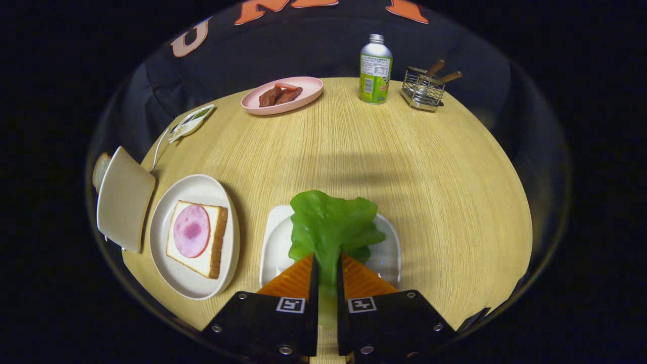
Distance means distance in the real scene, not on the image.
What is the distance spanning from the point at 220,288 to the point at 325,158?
233 millimetres

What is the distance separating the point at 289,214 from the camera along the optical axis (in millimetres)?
180

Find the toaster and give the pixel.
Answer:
[124, 200]

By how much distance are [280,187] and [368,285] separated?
16.9 centimetres

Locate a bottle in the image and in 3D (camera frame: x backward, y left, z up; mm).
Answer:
(375, 70), at (-214, -86, 243)

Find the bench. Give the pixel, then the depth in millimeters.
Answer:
[429, 167], 209 millimeters

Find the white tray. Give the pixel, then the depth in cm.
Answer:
[275,243], 16.6 cm

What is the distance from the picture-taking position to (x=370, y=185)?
0.662 ft

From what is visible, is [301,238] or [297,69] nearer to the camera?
[301,238]

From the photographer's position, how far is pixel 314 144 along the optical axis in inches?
9.80

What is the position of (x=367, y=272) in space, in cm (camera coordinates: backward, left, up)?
(-10.6, -2.9, -7.1)

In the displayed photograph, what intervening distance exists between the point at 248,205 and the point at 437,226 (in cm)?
24.0

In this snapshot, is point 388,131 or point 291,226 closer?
point 291,226

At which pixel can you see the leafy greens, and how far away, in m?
[331, 224], 0.146 m

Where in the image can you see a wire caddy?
(424, 90)

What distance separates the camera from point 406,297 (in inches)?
2.46

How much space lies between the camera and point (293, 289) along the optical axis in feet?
0.276

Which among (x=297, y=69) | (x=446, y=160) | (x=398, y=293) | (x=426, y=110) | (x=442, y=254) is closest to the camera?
(x=398, y=293)

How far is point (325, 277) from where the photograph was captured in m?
0.117

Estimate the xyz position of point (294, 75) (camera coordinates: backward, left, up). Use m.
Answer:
(-0.472, 0.126, 0.488)

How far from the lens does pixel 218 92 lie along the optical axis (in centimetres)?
51.6

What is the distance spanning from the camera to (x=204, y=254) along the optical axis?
13.7cm

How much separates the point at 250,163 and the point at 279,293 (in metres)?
0.223
